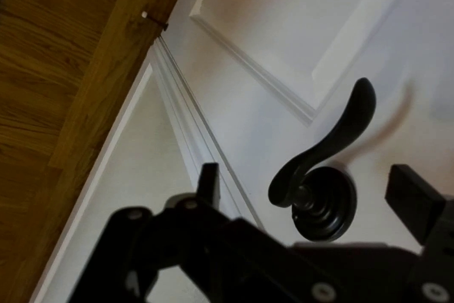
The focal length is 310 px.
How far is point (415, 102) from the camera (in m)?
0.241
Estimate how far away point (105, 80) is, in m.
1.043
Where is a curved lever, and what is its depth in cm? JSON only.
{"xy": [285, 192], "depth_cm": 23.7}
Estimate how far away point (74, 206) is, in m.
1.250
